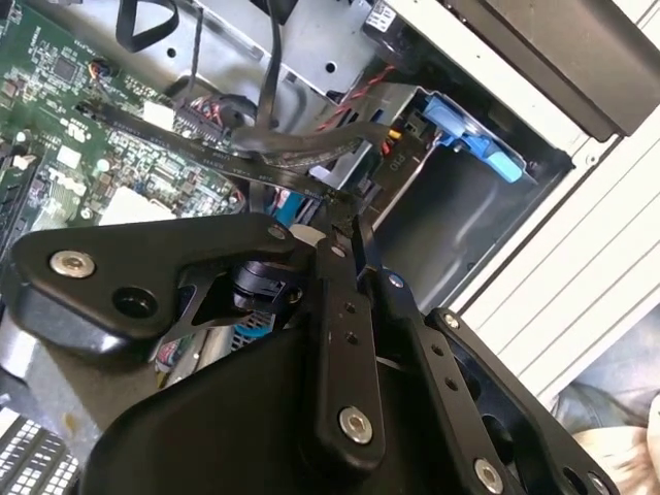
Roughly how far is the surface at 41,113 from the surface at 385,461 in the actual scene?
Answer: approx. 31.3 cm
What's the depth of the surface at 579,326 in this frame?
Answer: approx. 40.1 cm
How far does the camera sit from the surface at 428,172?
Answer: approx. 27.2 cm
